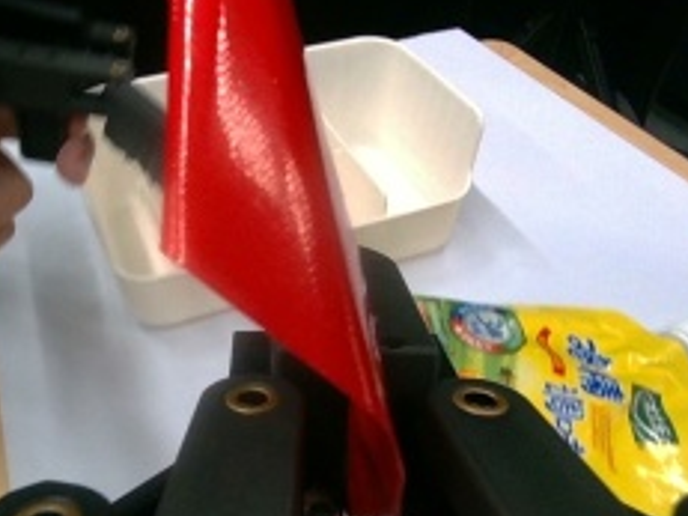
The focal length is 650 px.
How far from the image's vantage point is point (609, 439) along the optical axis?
32.7cm

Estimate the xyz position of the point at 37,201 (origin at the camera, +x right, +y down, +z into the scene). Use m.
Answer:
(-0.228, -0.042, 0.457)

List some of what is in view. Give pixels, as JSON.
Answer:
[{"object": "thin red film", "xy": [266, 192]}]

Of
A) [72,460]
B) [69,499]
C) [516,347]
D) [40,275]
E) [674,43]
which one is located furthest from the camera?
[674,43]

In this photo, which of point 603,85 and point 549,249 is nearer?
point 549,249

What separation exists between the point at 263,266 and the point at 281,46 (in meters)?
0.025

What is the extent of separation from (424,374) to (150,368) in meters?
0.305

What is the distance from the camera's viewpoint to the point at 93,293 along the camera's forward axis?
0.394 meters

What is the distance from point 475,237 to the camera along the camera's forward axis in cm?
45.5

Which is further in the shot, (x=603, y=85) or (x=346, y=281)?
(x=603, y=85)

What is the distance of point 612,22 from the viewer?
5.217 feet

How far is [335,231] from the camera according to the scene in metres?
0.073

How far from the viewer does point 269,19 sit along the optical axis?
0.242 ft

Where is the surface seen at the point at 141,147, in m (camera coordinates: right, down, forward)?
(-0.071, -0.038, 0.219)

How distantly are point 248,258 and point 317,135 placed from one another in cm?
1.6

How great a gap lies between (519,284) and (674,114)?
4.563 feet

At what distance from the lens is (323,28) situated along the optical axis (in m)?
1.458

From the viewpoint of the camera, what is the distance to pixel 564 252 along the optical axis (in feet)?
1.471
